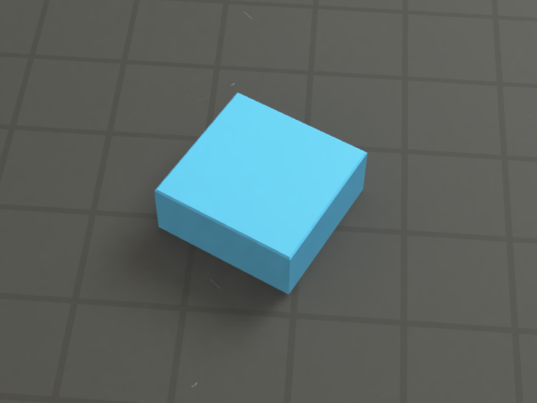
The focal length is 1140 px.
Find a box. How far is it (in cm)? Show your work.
Location: (261, 191)
Edge pixels: (188, 151), (335, 227)
Apparent size = √((335 − 188)² + (227 − 151)²) = 165 px
Real size ≈ 7.0 cm
Distance from the camera = focal length × real size / apparent size = 1140 × 7.0 / 165 = 48.4 cm
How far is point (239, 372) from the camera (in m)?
0.446
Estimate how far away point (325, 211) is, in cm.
46.1
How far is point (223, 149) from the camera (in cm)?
47.8
